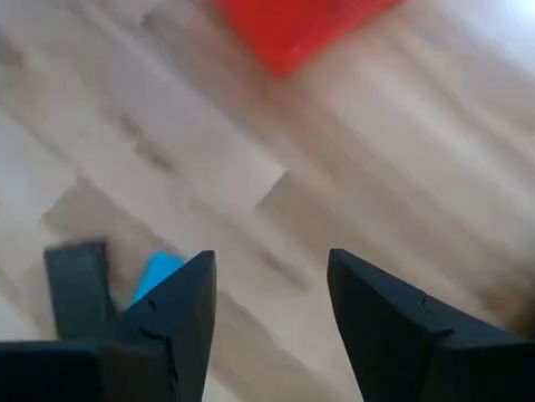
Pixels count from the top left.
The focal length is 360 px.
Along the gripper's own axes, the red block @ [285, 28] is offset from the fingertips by one inch to the right, three inches up and seven inches forward.
